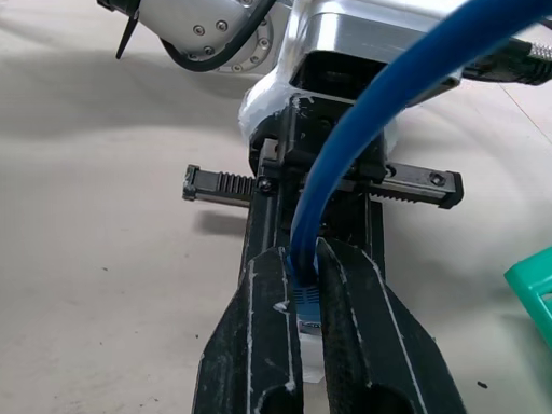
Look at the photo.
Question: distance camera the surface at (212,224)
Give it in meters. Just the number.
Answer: 0.180

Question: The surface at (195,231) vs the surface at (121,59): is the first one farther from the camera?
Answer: no

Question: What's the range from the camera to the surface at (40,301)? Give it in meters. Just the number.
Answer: 0.146

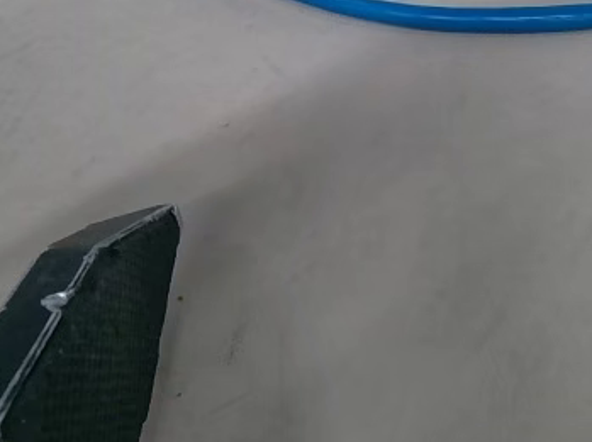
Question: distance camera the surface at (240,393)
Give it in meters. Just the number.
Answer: 0.097

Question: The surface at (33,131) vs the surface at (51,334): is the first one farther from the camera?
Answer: yes

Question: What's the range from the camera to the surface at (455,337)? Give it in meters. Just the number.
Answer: 0.096

